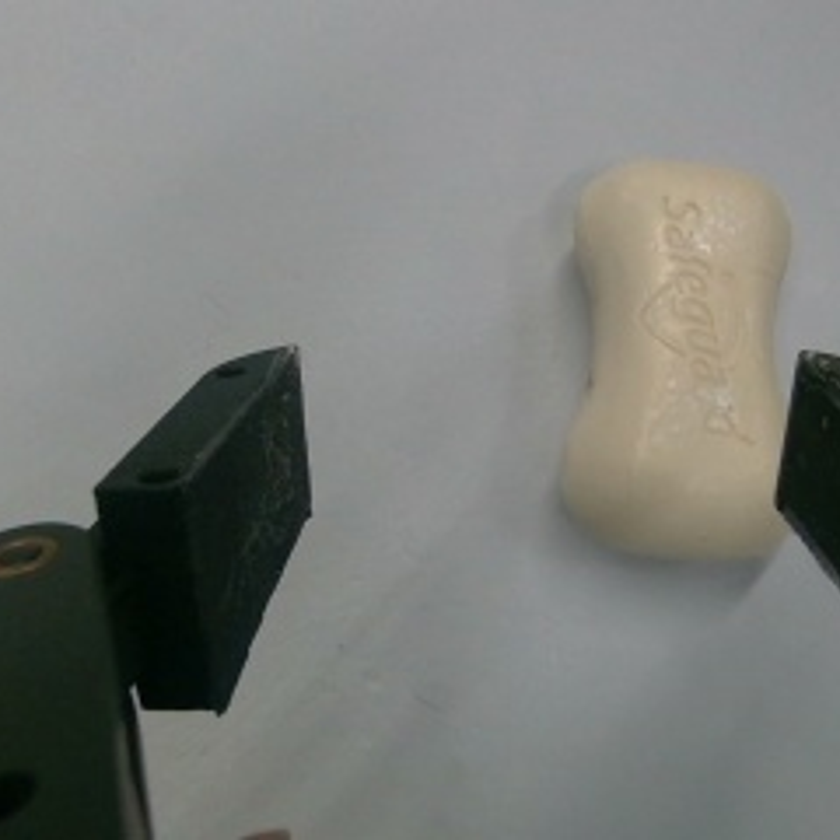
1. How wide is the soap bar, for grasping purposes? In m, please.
It measures about 0.037 meters.
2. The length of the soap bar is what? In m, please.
I'd say 0.088 meters.
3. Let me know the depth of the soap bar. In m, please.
Maybe 0.165 meters.
